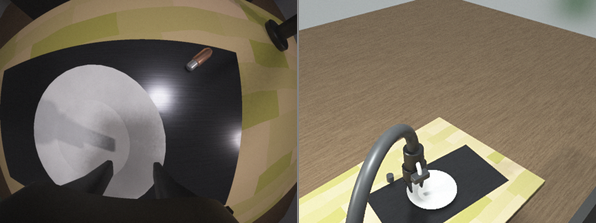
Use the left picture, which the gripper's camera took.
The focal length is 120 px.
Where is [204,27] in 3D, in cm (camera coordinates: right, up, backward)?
(9.0, 13.5, -15.2)

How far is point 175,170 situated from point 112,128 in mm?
99

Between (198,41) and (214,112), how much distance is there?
0.10 metres

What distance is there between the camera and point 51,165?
0.13 meters

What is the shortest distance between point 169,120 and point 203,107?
0.05 metres

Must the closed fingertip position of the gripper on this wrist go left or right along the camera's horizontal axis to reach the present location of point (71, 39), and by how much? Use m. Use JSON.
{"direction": "left", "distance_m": 0.108}

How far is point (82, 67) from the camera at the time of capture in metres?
0.13

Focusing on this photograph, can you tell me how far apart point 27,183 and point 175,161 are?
309 mm

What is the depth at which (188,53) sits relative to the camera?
0.494 feet

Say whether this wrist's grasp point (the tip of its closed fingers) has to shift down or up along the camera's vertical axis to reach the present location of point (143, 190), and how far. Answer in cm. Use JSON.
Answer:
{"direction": "down", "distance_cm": 4.3}

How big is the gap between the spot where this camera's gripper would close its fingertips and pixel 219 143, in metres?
0.12

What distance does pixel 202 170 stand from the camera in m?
0.15

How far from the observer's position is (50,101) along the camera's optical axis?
0.13m

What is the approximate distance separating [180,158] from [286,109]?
0.937 ft

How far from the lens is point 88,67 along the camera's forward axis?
130 mm

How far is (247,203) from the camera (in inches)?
6.09

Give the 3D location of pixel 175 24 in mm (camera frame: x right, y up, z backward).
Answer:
(40, 129, -151)

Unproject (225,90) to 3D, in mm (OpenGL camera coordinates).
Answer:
(109, 30, -152)

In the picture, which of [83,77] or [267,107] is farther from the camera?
[267,107]

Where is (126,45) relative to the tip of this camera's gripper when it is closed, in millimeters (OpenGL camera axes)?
(-16, 141, -43)

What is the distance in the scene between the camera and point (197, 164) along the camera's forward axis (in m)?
0.15

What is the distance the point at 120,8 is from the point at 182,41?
11.4 centimetres

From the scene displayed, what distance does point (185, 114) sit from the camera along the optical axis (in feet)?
0.49

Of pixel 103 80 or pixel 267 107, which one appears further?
pixel 267 107
